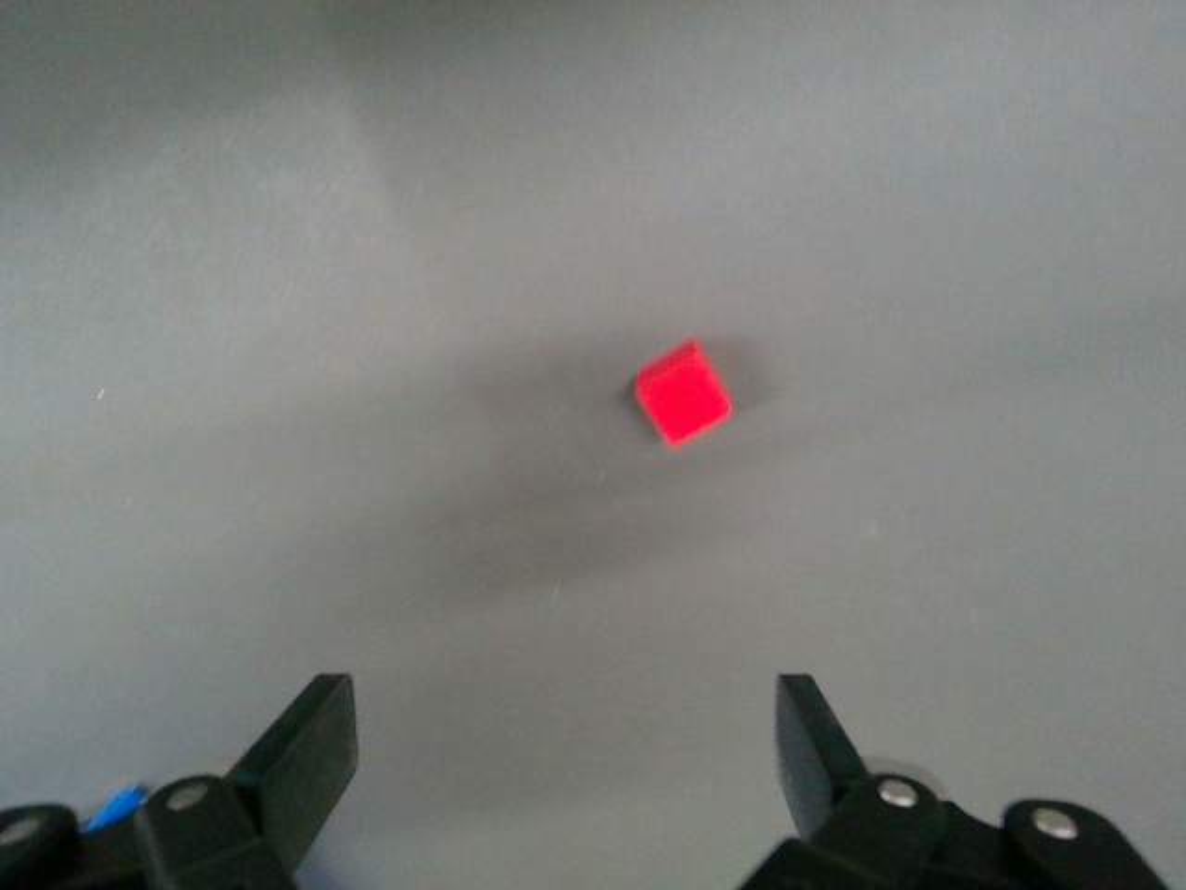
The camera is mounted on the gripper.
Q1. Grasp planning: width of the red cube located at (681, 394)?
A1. Looks like 4.0 centimeters.

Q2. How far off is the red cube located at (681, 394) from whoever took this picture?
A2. It's about 35.9 centimeters away.

